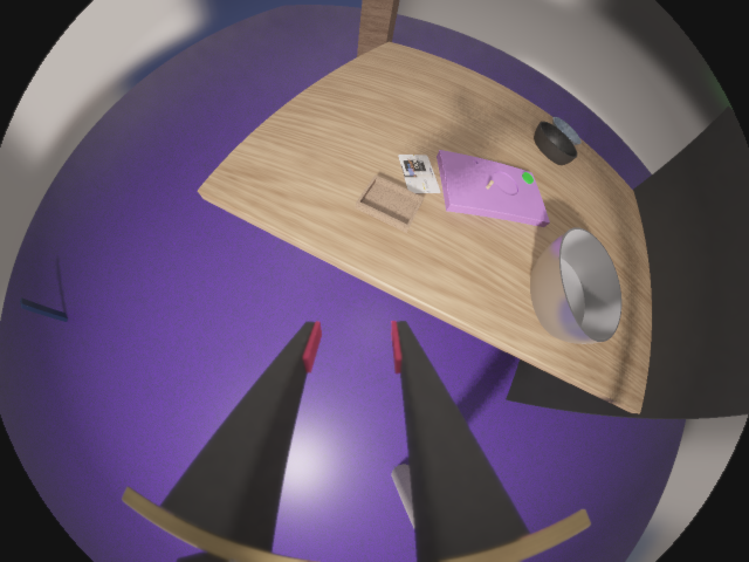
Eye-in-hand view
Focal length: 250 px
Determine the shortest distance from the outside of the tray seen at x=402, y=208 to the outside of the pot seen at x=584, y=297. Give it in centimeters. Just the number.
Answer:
20.1
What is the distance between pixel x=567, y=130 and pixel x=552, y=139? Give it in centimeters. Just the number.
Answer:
15.0
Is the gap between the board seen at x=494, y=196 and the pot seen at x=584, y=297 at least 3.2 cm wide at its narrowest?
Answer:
yes
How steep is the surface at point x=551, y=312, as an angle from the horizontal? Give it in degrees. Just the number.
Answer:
83
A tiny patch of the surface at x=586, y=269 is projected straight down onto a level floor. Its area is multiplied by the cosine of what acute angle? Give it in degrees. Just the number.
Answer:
77
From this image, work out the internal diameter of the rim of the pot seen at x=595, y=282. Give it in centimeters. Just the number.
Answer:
17.2
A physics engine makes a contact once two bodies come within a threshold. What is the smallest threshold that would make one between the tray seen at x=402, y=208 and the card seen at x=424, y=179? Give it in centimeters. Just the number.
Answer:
0.7
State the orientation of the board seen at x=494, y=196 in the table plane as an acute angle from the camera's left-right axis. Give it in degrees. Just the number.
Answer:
0
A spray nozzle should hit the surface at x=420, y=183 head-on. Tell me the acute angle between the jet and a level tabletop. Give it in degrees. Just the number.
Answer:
90
